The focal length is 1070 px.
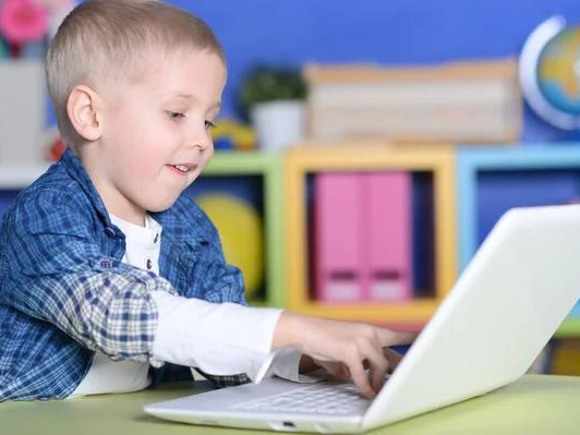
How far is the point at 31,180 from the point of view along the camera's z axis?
2.72 m

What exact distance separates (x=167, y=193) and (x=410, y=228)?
182 cm

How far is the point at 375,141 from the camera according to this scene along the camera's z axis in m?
2.69

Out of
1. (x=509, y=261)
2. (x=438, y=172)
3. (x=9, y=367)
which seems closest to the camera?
(x=509, y=261)

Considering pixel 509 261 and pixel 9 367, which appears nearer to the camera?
pixel 509 261

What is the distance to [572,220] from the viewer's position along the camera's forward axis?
838 millimetres

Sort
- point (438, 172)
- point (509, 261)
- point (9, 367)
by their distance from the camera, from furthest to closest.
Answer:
point (438, 172)
point (9, 367)
point (509, 261)

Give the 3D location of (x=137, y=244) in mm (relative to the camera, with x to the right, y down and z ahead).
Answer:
(-182, 33, 1278)

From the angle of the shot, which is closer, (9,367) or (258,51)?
(9,367)

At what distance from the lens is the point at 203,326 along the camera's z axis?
928 mm

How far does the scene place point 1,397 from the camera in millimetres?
1079

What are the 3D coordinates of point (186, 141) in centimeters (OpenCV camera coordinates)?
(-12, -9, 121)

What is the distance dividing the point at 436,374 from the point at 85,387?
0.44 metres

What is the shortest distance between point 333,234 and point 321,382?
1641 millimetres

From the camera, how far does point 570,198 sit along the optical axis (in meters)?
2.96

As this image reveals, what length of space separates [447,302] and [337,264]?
1.93 metres

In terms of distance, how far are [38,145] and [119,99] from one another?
5.55 feet

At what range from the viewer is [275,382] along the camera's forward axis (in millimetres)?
1051

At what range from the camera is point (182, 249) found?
1.35 metres

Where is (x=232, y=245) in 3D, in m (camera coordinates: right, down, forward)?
(-0.15, 0.07, 2.72)

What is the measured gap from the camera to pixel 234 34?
2.98 m

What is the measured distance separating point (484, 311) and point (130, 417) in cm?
32

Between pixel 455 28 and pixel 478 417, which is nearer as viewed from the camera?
pixel 478 417
